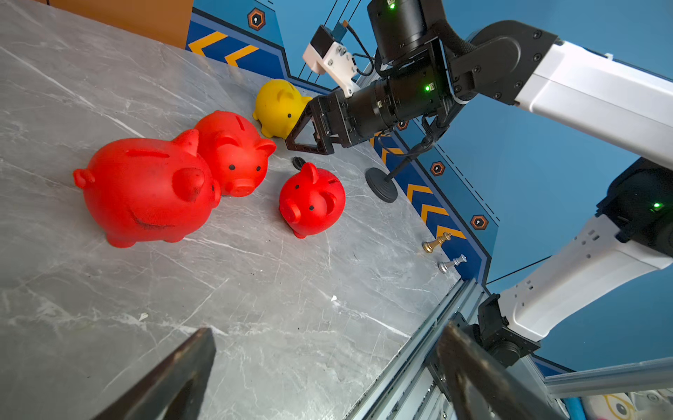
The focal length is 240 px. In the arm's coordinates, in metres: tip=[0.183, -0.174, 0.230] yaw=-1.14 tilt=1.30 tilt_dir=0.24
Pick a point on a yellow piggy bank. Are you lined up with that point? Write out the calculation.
Yellow piggy bank: at (281, 102)
Spot straight below the gripper: (197, 402)
Offset right in the image: about -0.021 m (measured in the arm's xy plane; from this camera angle, the point appears right of the landing spot)
Offset up in the image: about 0.428 m
Image right, in the arm's axes = (cos(yaw), sin(yaw)) = (cos(-1.14), sin(-1.14)) = (0.418, -0.909)
Image up, in the arm's axes = (-sin(yaw), cos(yaw)) = (0.909, 0.418)
Move = offset right * image right + offset up * image up = -0.021 * (0.418, -0.909) + 0.428 * (0.909, 0.418) = (0.380, 0.198) m
New position = tip + move = (0.183, -0.174) + (0.380, 0.198) = (0.563, 0.024) m
Distance to move = sqrt(0.380^2 + 0.198^2) = 0.428 m
Lined up (within 0.02 m)? 0.428 >= 0.02, so no
